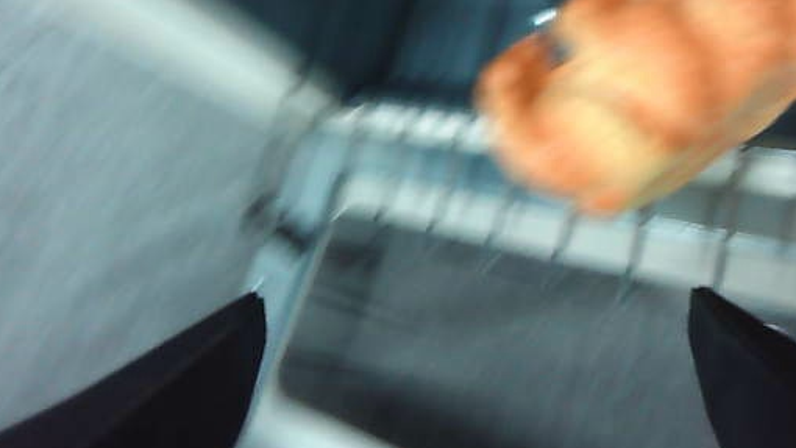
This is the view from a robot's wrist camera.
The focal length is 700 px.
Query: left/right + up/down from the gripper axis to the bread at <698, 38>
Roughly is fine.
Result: 5 cm to the right / 4 cm up
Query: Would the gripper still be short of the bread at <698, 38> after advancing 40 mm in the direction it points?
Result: yep
